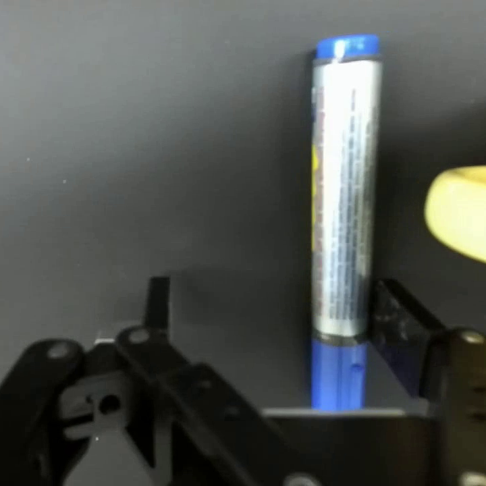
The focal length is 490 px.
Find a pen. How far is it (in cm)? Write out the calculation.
Position in the image: (345, 196)
Opposite edges: (312, 222), (373, 222)
Apparent size = 373 − 312 = 61 px
True size ≈ 1.8 cm
Depth = focal length × true size / apparent size = 490 × 1.8 / 61 = 14.5 cm
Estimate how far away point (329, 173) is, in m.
0.145
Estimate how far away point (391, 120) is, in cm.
15.5
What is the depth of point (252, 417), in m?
0.086
